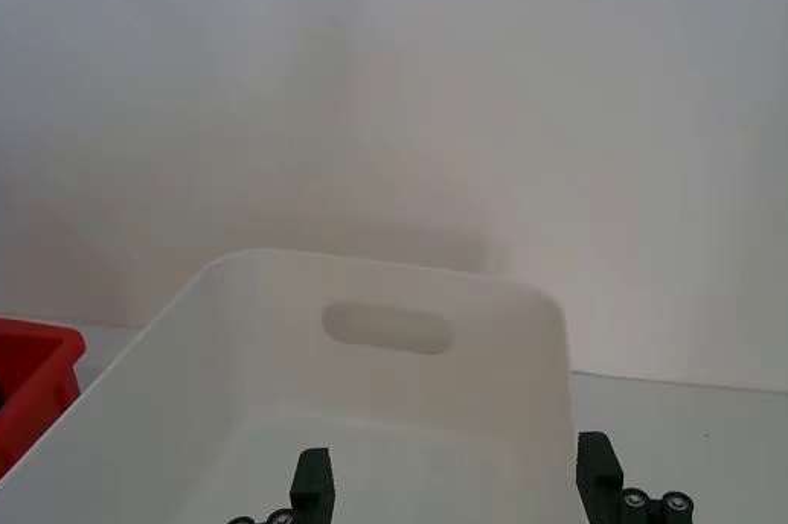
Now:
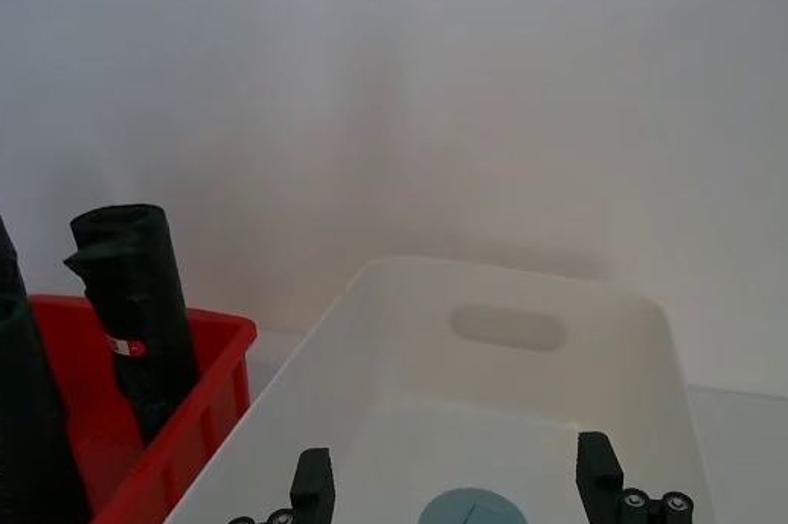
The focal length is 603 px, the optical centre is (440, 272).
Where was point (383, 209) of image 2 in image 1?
[247, 189]
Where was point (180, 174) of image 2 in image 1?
out of view
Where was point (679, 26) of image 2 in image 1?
out of view
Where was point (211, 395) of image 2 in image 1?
[8, 431]
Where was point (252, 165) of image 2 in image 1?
[84, 137]
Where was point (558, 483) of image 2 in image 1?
[442, 505]
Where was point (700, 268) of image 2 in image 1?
[607, 253]
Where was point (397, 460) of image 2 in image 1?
[258, 486]
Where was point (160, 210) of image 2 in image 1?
out of view
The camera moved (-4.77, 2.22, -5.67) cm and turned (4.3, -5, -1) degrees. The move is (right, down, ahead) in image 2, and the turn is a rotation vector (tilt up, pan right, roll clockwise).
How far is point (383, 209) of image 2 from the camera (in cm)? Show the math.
In image 1: (247, 189)
Lens distortion: small
Corrected for the turn = (247, 189) rotated by (-4.3, 5, 1) degrees = (306, 233)
Disparity in x = 306 - 383 = -77 px
Pixels from centre = 306 - 440 = -134 px
Depth = (focal length * move right - pixels from centre * move ahead) / disparity = (603 * (-4.77) - (-134) * (-5.67)) / (-77) = (-2876.31 - 759.78) / (-77) = -3636.09 / (-77) = 47.2 cm
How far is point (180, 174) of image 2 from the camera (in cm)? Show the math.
In image 1: out of view, so can't triangulate
Estimated depth ~ 47.8 cm
